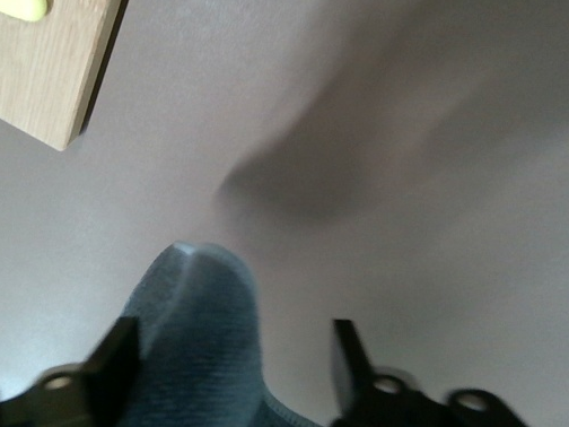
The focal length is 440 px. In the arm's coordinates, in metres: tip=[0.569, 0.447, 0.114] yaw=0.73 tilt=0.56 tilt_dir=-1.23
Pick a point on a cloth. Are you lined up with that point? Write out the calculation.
Cloth: at (200, 393)
Where the gripper would land: (238, 337)
Error right in the image ≈ -0.005 m
Error up in the image ≈ 0.006 m (measured in the arm's xy plane; from this camera angle, the point appears below the landing spot)
Image right, in the arm's axes = (cos(yaw), sin(yaw)) = (cos(0.73), sin(0.73)) = (0.745, 0.667)
Image up, in the arm's axes = (-sin(yaw), cos(yaw)) = (-0.667, 0.745)
Move = error right × image right + error up × image up = -0.005 × (0.745, 0.667) + 0.006 × (-0.667, 0.745) = (-0.008, 0.001) m
New position = tip + move = (0.569, 0.447) + (-0.008, 0.001) = (0.561, 0.448) m
Length of the move = √((-0.008)² + 0.001²) = 0.008 m
Lined up (within 0.02 m)? 0.008 < 0.02, so yes
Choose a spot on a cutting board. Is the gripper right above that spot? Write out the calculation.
Cutting board: at (29, 73)
Where the gripper would land: (238, 337)
Error right in the image ≈ -0.144 m
Error up in the image ≈ 0.051 m
Image right, in the arm's axes = (cos(yaw), sin(yaw)) = (cos(0.73), sin(0.73)) = (0.745, 0.667)
Image up, in the arm's axes = (-sin(yaw), cos(yaw)) = (-0.667, 0.745)
Move = error right × image right + error up × image up = -0.144 × (0.745, 0.667) + 0.051 × (-0.667, 0.745) = (-0.141, -0.058) m
New position = tip + move = (0.569, 0.447) + (-0.141, -0.058) = (0.428, 0.389) m
Length of the move = √((-0.141)² + (-0.058)²) = 0.152 m
Lined up (within 0.02 m)? 0.152 ≥ 0.02, so no
